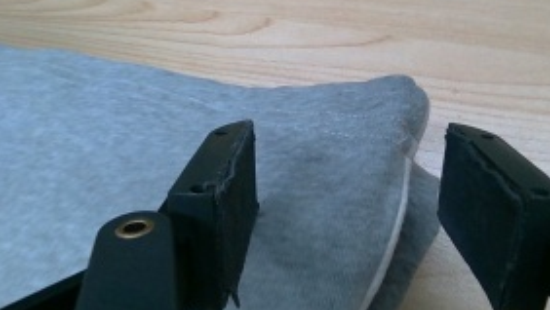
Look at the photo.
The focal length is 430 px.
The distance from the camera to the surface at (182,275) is 2.9 in.
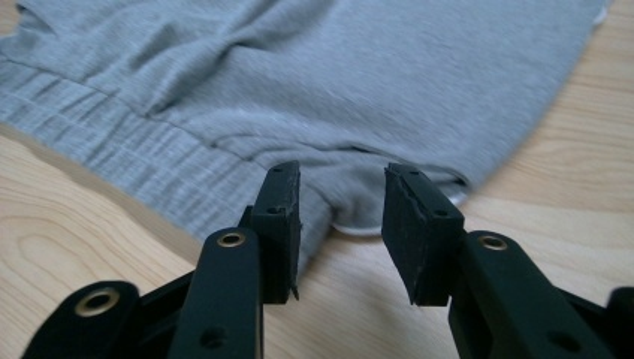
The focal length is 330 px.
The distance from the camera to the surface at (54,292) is 5.4 in.
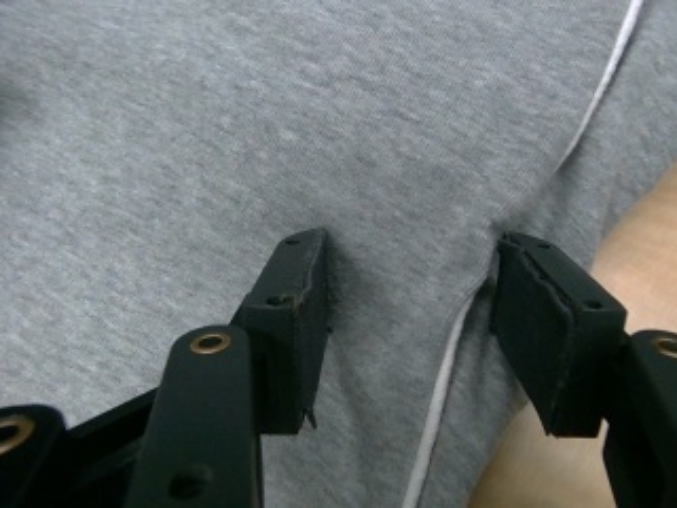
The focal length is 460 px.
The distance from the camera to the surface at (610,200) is 3.6 in.
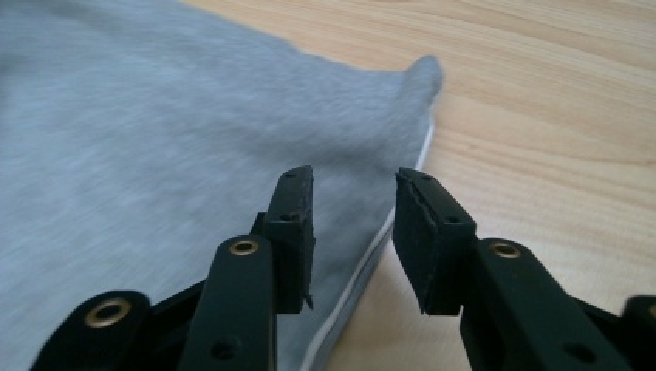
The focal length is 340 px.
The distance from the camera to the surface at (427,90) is 5.9 in.
